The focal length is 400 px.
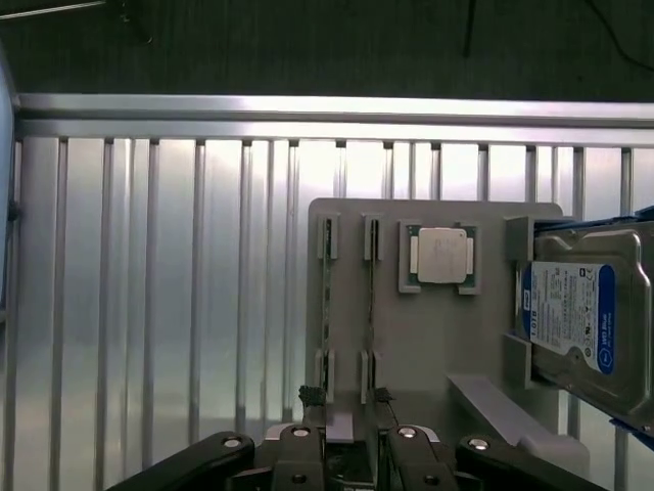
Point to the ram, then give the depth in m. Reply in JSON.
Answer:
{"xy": [370, 307], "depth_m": 0.325}

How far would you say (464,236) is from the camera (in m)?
0.314

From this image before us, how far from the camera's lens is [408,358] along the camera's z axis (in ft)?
1.069

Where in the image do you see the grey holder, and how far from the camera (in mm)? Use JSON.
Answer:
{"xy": [429, 348], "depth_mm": 326}

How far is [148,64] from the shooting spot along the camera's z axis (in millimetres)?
1210

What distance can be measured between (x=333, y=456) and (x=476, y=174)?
247mm

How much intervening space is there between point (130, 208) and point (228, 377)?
6.55 inches

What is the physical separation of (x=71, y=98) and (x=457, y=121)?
0.333 m

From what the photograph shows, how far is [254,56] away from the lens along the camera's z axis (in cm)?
120.4

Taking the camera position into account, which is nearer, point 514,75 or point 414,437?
point 414,437

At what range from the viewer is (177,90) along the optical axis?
120.3 cm

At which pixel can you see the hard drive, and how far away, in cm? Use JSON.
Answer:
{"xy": [577, 317], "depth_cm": 23.9}

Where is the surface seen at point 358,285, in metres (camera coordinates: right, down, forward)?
(0.026, 0.029, 0.327)

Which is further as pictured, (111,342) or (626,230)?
(111,342)

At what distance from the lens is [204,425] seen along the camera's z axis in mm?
336

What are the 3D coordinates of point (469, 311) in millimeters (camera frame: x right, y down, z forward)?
(116, 50, 326)

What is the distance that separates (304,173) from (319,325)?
0.127 metres

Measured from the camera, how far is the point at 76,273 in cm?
34.0

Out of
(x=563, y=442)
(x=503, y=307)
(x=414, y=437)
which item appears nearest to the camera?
(x=414, y=437)

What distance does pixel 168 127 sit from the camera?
1.122 feet
